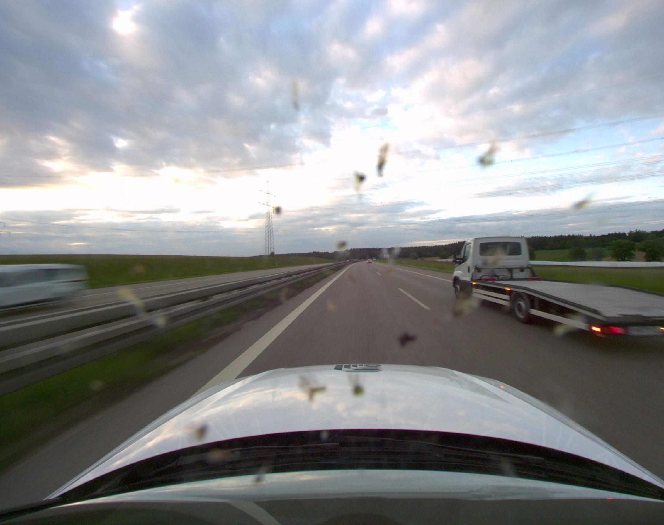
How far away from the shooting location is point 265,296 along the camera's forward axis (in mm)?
10664

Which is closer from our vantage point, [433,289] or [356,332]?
[356,332]

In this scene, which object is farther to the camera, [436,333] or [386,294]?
[386,294]

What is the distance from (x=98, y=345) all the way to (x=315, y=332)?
337cm

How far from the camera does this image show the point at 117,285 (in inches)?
597

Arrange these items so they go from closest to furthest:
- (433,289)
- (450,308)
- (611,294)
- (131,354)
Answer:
(131,354) → (611,294) → (450,308) → (433,289)

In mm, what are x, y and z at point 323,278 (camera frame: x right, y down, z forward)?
(-586, 1227, 22004)

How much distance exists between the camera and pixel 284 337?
565 cm

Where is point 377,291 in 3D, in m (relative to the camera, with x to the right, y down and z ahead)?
(2.07, 1.30, 12.63)

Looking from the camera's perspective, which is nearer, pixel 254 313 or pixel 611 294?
pixel 611 294

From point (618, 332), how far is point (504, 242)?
4.45m

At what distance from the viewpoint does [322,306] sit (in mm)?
9168

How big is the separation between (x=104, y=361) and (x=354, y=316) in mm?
4962

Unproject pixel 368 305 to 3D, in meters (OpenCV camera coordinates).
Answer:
(1.18, 1.35, 8.93)

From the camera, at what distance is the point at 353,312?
7.89 meters

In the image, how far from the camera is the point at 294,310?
846cm

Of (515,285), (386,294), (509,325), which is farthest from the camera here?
(386,294)

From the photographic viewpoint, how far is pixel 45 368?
9.99 feet

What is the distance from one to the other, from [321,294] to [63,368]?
9.06m

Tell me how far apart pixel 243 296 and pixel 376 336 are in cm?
416

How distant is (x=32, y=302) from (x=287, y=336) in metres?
11.9

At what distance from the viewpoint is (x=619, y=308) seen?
3796mm

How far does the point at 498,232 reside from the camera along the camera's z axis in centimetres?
783
